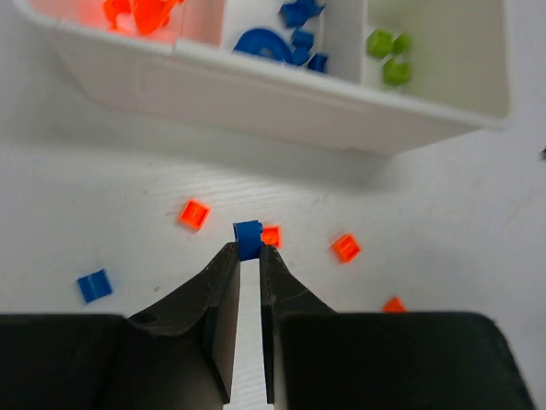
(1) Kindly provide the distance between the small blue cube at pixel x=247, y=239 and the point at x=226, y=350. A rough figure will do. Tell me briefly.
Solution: Roughly 58mm.
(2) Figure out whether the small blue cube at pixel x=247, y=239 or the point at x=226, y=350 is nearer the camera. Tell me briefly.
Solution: The point at x=226, y=350.
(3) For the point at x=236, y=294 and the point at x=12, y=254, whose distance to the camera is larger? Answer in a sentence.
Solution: The point at x=12, y=254 is the farther one.
